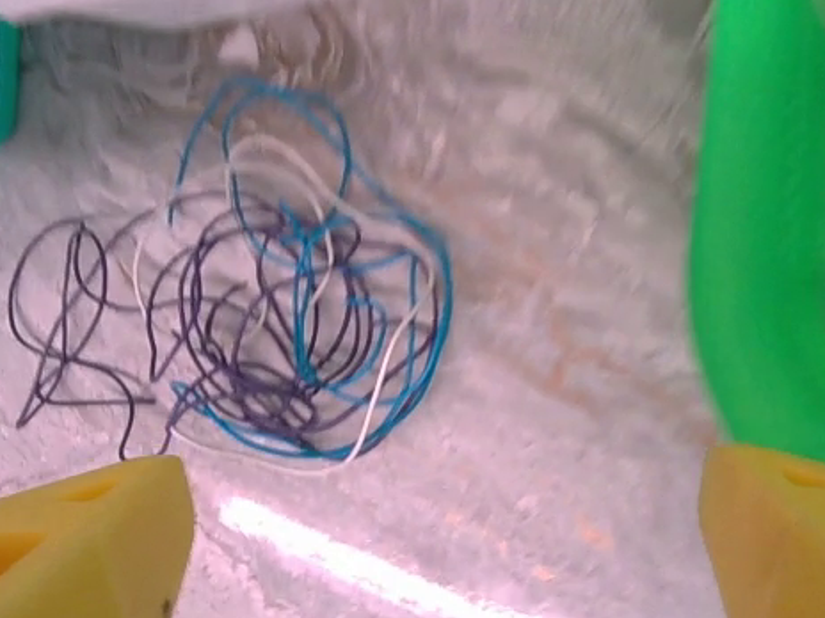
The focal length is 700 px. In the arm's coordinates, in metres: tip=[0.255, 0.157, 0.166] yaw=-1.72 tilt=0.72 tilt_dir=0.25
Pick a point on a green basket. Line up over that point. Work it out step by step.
Green basket: at (756, 150)
Spot straight below the gripper: (589, 412)
Gap right in the image ≈ 0.049 m
Gap up in the image ≈ 0.056 m
Image right, in the arm's axes = (cos(yaw), sin(yaw)) = (cos(-1.72), sin(-1.72)) = (-0.149, -0.989)
Image up, in the arm's axes = (-sin(yaw), cos(yaw)) = (0.989, -0.149)
Move = gap right × image right + gap up × image up = 0.049 × (-0.149, -0.989) + 0.056 × (0.989, -0.149) = (0.048, -0.057) m
New position = tip + move = (0.255, 0.157) + (0.048, -0.057) = (0.303, 0.100) m
Distance to move = √(0.048² + (-0.057)²) = 0.075 m
Lined up before the move (within 0.02 m)? 0.075 ≥ 0.02, so no
